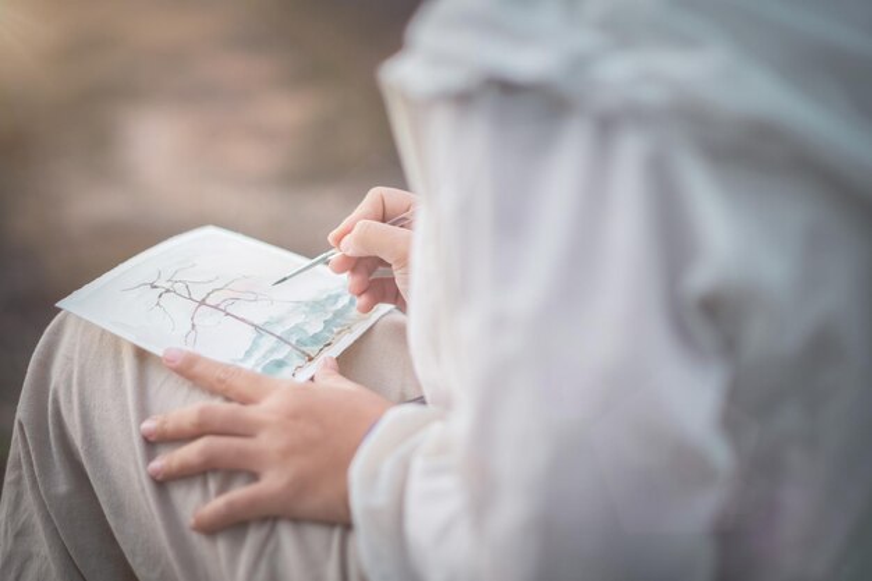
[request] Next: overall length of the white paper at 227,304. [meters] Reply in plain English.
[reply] The physical length of the white paper at 227,304 comes to roughly 0.230 meters.
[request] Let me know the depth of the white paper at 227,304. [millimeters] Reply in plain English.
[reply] The white paper at 227,304 lies at roughly 826 millimeters from the camera.
